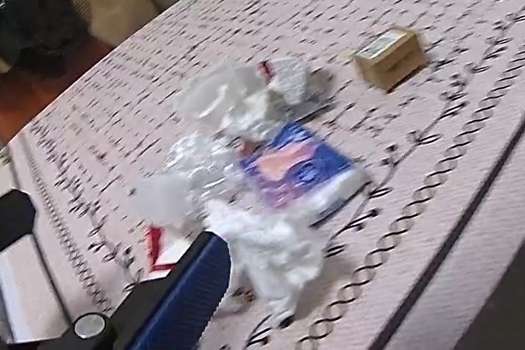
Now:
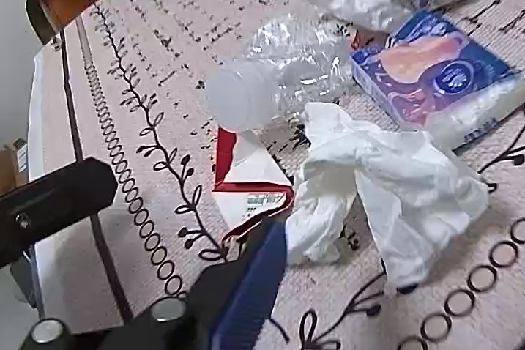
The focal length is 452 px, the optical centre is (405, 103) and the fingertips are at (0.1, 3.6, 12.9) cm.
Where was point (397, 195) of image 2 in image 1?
[264, 257]
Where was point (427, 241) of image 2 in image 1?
[289, 286]
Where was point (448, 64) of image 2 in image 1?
[304, 163]
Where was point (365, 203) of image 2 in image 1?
[247, 264]
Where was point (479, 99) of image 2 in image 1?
[327, 187]
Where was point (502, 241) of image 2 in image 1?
[347, 284]
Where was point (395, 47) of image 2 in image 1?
[268, 154]
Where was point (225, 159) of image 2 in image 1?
[156, 248]
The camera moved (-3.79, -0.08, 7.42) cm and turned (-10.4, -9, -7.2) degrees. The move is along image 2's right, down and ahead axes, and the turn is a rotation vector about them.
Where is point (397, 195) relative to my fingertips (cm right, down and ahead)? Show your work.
Same point in image 1: (264, 257)
Lens distortion: too large to triangulate
Estimated depth ≈ 14.0 cm
Right of the camera = (x − centre x) × depth / focal length = (397 − 405) × 14.0 / 452 = -0.2 cm
Down from the camera = (y − centre y) × depth / focal length = (195 − 103) × 14.0 / 452 = 2.8 cm
Offset = (right, down, depth) − fingertips = (-0.2, 2.8, 14.0) − (0.1, 3.6, 12.9) = (-0.3, -0.8, 1.1) cm
If I closed now, would that point be between the fingertips? maybe
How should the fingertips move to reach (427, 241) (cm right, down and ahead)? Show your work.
Same point in image 1: (289, 286)
Lens distortion: too large to triangulate
Estimated depth ≈ 14.3 cm
Right of the camera = (x − centre x) × depth / focal length = (427 − 405) × 14.3 / 452 = 0.7 cm
Down from the camera = (y − centre y) × depth / focal length = (241 − 103) × 14.3 / 452 = 4.4 cm
Offset = (right, down, depth) − fingertips = (0.7, 4.4, 14.3) − (0.1, 3.6, 12.9) = (0.6, 0.8, 1.4) cm
If I closed now, would that point be between the fingertips? maybe
